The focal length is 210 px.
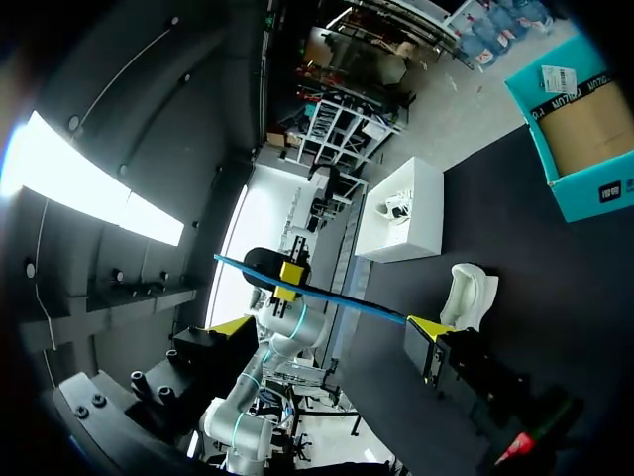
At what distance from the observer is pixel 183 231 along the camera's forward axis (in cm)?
363.7

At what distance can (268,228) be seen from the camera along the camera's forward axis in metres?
4.839

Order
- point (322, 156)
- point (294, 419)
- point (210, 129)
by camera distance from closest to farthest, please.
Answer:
point (294, 419)
point (210, 129)
point (322, 156)

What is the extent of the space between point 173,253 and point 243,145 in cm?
305.9

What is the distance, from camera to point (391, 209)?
31.43 inches

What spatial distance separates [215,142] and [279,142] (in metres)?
1.562

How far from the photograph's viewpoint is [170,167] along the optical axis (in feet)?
7.979

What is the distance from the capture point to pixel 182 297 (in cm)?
340.6

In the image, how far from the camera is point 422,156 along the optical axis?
219.5 centimetres

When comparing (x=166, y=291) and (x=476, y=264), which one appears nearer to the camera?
(x=476, y=264)

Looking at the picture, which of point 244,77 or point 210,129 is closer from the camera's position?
point 244,77

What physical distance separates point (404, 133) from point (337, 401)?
12.162 ft

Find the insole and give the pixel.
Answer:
[327, 298]

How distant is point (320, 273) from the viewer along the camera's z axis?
206.3 centimetres

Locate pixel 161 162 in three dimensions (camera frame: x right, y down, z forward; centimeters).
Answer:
(-253.0, -121.9, 214.3)

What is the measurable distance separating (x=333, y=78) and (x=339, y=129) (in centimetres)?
138.4

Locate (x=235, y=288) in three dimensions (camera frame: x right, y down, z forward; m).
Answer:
(-2.300, 1.047, 4.504)

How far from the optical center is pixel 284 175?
16.637 ft
